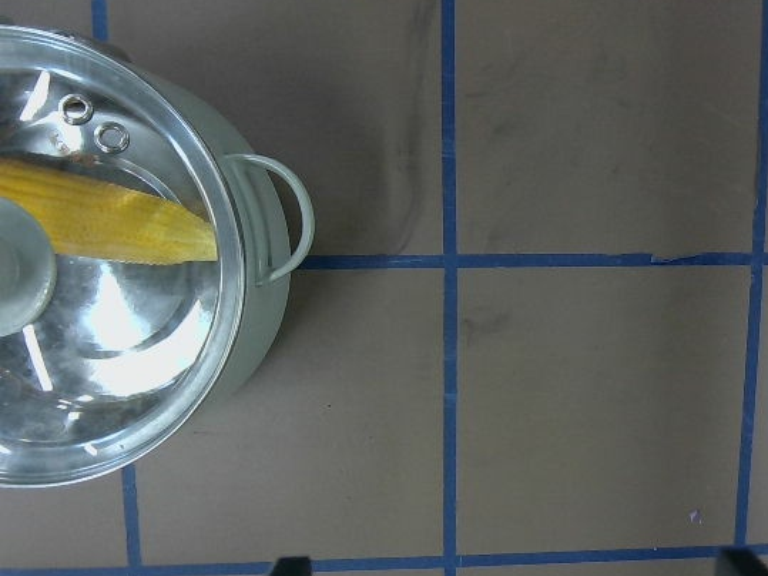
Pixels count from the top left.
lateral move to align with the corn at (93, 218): Left by 22.5 cm
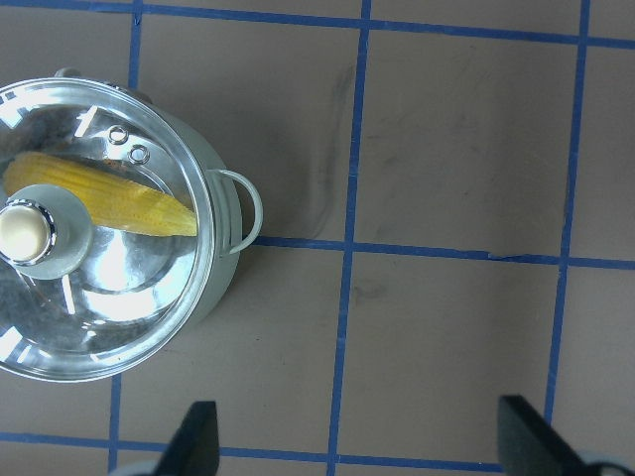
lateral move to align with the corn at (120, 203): Left by 18.8 cm
